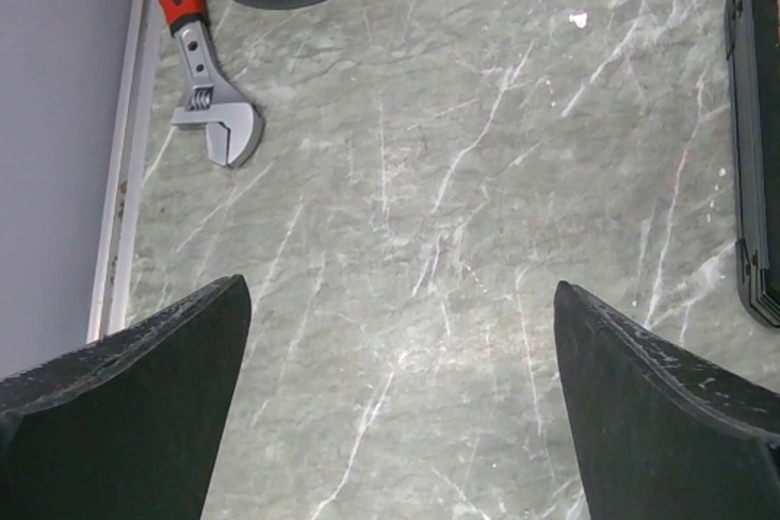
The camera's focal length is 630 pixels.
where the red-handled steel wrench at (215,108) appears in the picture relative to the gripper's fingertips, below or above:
above
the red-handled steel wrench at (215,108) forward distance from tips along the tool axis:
0.26 meters
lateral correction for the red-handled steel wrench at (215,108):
left
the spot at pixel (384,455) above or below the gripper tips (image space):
below
